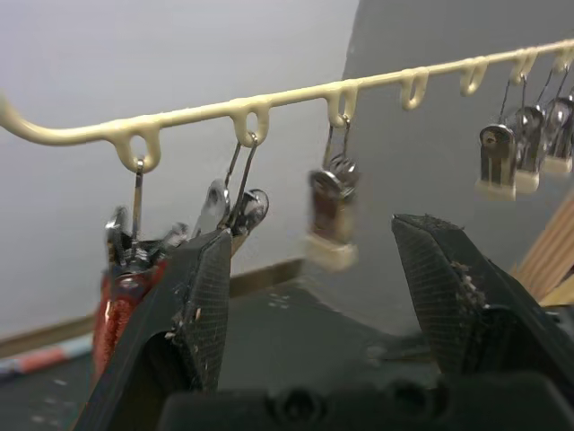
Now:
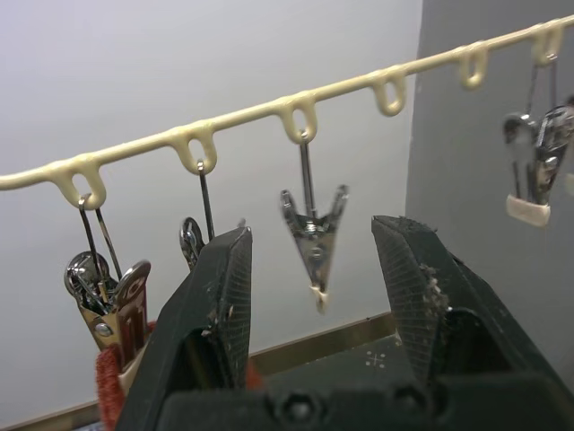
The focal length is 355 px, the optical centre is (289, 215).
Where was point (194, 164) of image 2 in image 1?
moved
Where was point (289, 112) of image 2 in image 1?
moved
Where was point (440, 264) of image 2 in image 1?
on the gripper
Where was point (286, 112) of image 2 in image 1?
moved
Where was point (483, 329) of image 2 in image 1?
on the gripper
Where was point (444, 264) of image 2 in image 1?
on the gripper
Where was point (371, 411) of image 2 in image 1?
on the gripper
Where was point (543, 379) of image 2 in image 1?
on the gripper
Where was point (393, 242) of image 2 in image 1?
on the gripper
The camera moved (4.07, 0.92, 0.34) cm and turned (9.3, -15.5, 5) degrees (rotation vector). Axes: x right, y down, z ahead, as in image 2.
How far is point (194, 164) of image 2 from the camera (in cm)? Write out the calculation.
Match in image 1: it moved, so can't triangulate
Depth by eye: about 19.0 cm
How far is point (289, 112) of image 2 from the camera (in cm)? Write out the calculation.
Match in image 1: it moved, so can't triangulate
Depth by eye: about 17.9 cm
